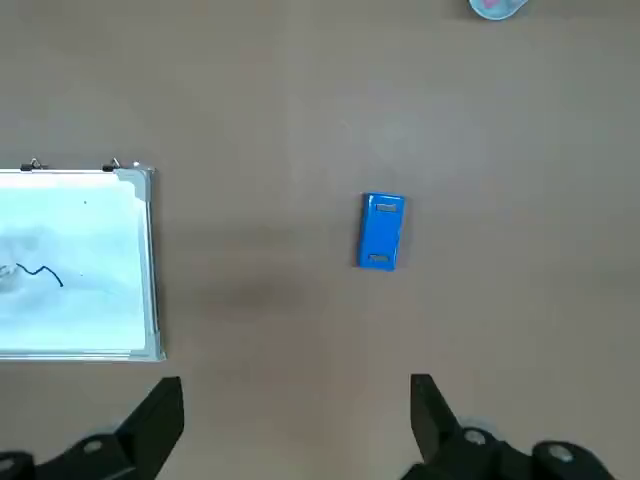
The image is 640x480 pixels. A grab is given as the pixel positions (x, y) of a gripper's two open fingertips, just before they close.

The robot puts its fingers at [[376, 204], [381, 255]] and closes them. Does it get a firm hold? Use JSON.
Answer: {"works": false, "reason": "too_narrow"}

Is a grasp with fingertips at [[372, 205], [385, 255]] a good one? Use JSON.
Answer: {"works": false, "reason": "too_narrow"}

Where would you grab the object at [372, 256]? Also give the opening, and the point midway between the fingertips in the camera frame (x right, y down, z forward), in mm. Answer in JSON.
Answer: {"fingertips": [[353, 227], [404, 233]], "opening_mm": 76, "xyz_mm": [85, -17, 574]}

